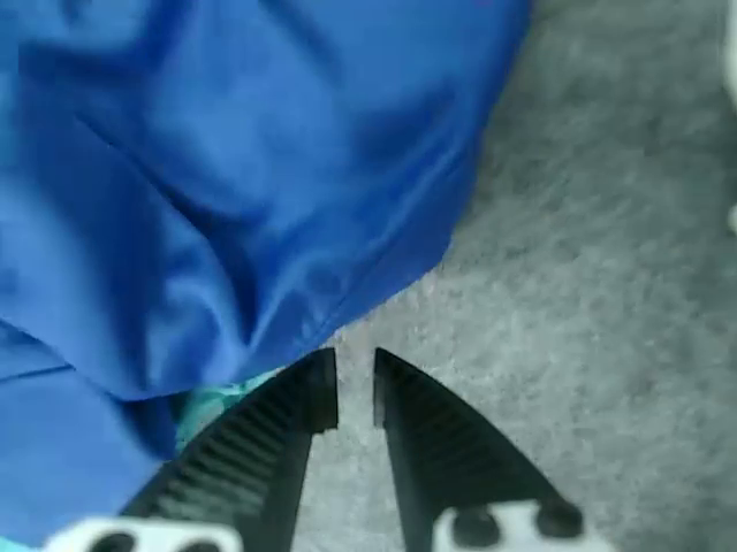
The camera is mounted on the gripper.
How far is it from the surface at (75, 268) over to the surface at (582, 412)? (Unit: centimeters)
15.8cm.
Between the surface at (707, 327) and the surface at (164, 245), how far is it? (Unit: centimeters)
16.7cm.
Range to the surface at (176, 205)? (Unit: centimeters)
13.8cm.
